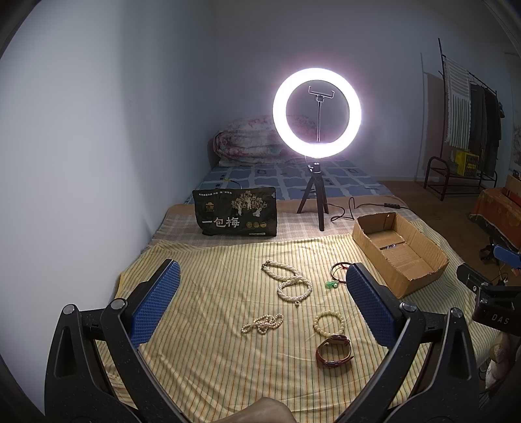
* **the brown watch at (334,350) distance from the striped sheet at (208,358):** 21.6 centimeters
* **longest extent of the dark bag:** 23.9 centimeters
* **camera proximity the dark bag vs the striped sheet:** the striped sheet
